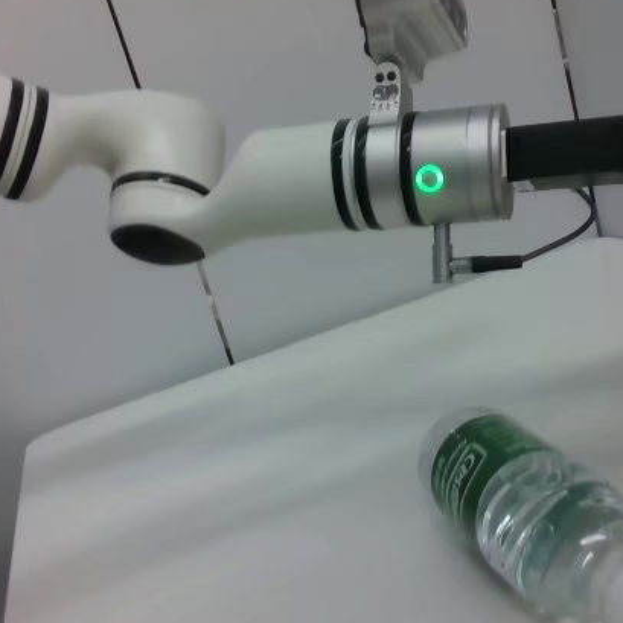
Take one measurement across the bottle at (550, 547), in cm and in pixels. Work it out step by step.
True span ≈ 6.0 cm
Endpoints: (511, 587), (611, 487)
Apparent span = sqrt((611 - 511)^2 + (587 - 487)^2) = 141 px
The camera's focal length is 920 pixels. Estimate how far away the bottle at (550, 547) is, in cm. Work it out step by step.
Depth = focal length * true span / apparent span = 920 * 6.0 / 141 = 39.1 cm
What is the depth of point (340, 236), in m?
0.915
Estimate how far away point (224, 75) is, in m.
0.841
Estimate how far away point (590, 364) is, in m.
0.648
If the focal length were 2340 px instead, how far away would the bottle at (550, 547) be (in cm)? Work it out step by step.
Depth = focal length * true span / apparent span = 2340 * 6.0 / 141 = 99.6 cm
